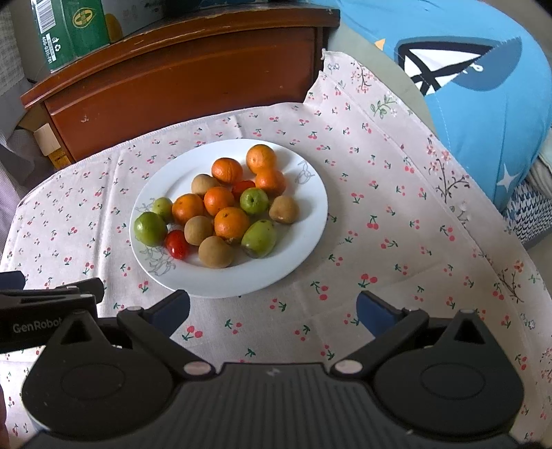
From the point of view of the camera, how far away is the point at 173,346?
0.213ft

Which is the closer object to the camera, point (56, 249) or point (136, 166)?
point (56, 249)

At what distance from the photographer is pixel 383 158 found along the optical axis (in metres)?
0.271

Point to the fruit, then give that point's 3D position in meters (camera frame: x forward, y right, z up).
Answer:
(221, 204), at (0.238, -0.048, 0.026)

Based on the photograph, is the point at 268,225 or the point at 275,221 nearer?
the point at 268,225

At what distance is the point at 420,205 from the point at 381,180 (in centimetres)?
6.2

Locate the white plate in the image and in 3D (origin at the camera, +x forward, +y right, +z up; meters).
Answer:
[304,221], at (0.240, 0.030, 0.010)

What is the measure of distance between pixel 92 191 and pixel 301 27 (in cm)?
38.0

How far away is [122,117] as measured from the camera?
1.056 ft

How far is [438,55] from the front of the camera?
0.147 metres

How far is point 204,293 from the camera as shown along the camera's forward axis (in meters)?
0.199

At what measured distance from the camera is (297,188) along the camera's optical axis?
0.877 feet

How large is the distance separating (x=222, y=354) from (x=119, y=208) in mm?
216

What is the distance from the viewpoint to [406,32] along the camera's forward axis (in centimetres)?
16.8

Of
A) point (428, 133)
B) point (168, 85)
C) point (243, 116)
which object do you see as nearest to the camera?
point (428, 133)

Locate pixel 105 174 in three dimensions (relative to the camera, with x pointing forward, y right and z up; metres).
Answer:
(0.316, -0.248, 0.085)

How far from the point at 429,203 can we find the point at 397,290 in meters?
0.093

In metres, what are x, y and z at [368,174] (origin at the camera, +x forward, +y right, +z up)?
(0.288, 0.115, 0.069)

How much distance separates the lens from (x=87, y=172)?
1.062ft
